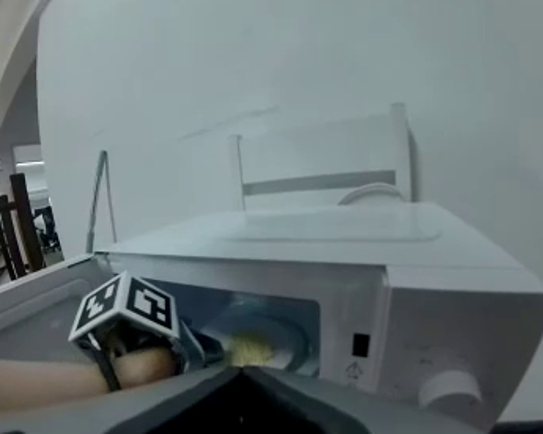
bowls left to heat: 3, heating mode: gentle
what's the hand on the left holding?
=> a device with black and white square markers
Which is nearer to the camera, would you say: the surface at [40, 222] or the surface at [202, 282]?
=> The surface at [202, 282].
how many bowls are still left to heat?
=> 3 bowls
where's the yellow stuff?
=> it's inside the open microwave.
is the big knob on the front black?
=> no, the knob is white.
